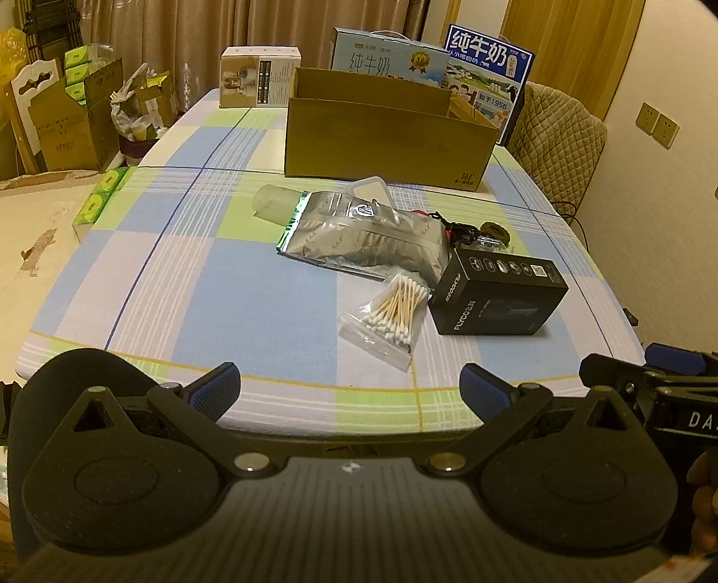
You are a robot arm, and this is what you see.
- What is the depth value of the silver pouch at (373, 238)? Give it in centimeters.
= 35.3
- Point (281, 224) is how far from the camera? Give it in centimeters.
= 40.3
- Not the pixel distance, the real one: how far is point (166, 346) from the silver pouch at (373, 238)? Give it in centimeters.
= 23.4
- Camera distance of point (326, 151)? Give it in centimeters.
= 46.6
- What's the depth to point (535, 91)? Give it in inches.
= 28.8
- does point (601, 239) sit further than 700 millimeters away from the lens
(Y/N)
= Y
